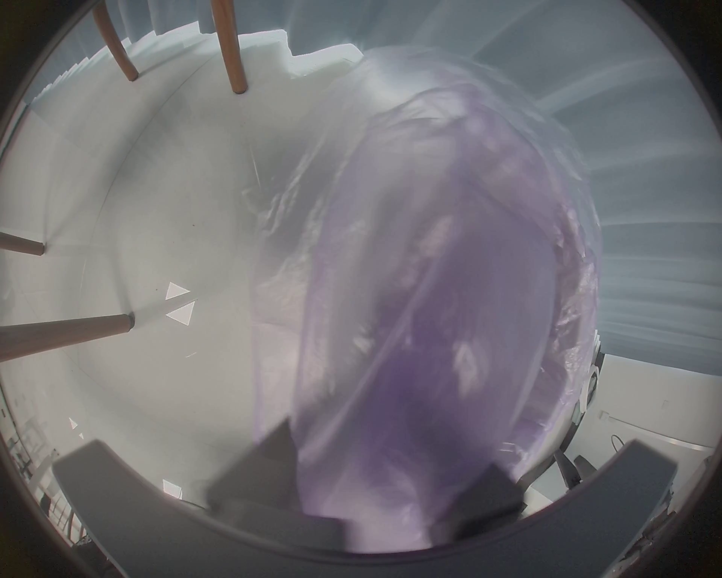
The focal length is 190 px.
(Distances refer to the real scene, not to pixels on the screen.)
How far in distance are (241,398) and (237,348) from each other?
0.264 ft

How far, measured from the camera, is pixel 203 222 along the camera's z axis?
8.51 inches

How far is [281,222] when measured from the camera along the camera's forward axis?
0.253 m

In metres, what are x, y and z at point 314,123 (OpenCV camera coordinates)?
(-0.076, -0.270, 0.254)

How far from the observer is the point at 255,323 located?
24.9 cm

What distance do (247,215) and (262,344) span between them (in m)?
0.182

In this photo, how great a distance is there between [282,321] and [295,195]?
0.595 feet

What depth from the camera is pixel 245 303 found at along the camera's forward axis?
243mm

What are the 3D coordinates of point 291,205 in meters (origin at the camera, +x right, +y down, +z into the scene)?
(-0.099, -0.119, 0.256)

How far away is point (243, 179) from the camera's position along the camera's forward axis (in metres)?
0.230

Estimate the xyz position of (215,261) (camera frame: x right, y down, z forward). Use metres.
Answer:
(-0.198, -0.037, 0.226)

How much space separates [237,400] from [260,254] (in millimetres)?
220

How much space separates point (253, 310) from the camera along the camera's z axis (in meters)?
0.247

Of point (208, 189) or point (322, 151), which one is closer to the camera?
point (208, 189)

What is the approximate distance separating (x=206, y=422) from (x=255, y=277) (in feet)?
0.822

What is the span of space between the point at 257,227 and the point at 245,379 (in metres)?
0.217

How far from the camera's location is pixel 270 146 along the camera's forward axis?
9.34 inches

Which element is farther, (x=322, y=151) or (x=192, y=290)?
(x=322, y=151)

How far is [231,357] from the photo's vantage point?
0.236m

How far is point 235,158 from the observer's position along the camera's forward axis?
222mm
